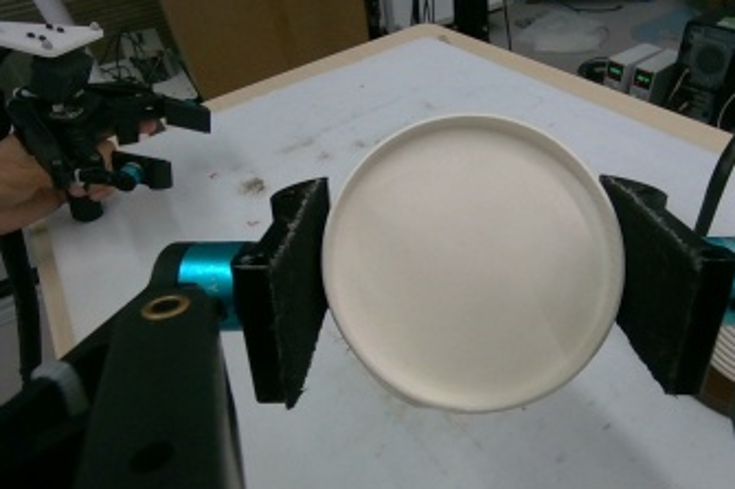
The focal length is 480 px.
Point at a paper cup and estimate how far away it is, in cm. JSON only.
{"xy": [472, 262], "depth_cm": 9.3}
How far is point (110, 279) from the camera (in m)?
0.370
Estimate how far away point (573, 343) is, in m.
0.089
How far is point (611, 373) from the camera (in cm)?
27.6
